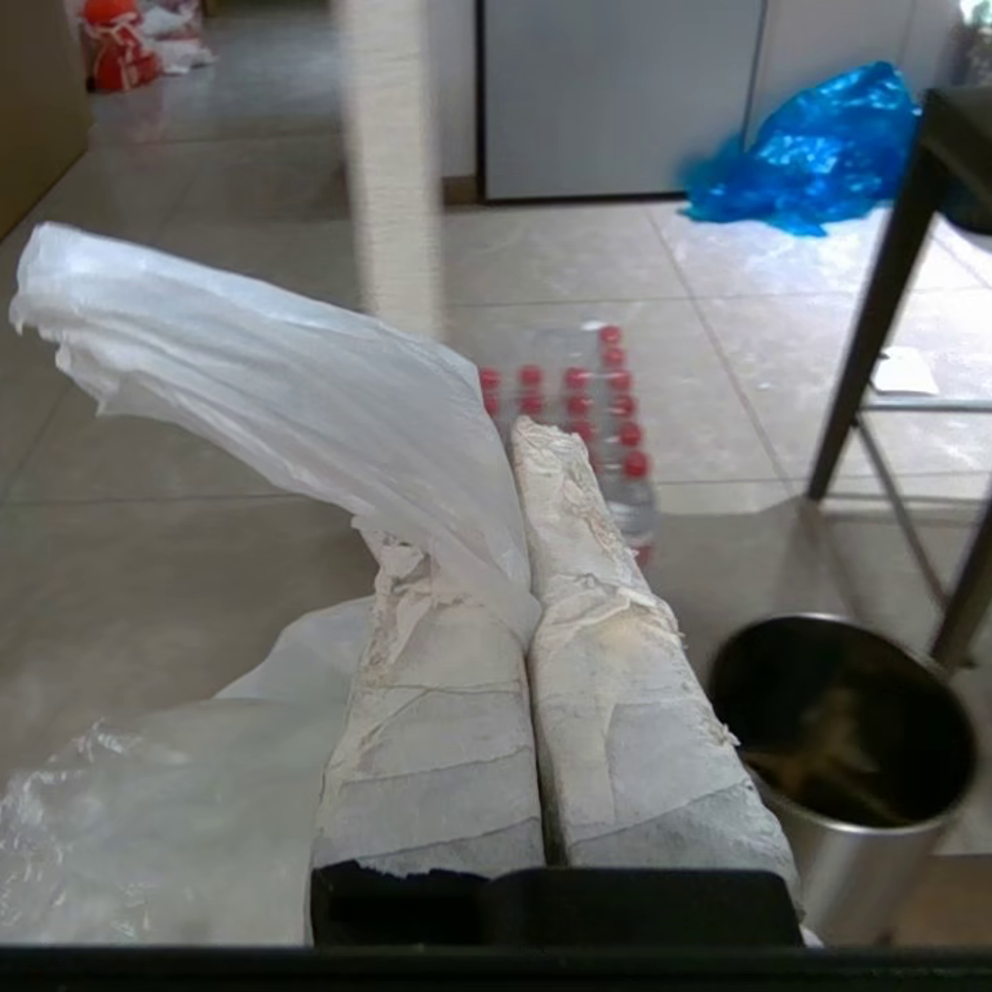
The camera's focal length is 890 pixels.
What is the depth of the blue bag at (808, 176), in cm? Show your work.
Real size ≈ 31.1 cm
Opposite edges: (778, 106), (829, 225)
Apparent size = √((829 - 778)² + (225 - 106)²) = 129 px
Distance from the camera = focal length × real size / apparent size = 890 × 31.1 / 129 = 214.6 cm
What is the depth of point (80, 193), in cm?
248.6
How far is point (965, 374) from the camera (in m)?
1.582
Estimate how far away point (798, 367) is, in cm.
162.0
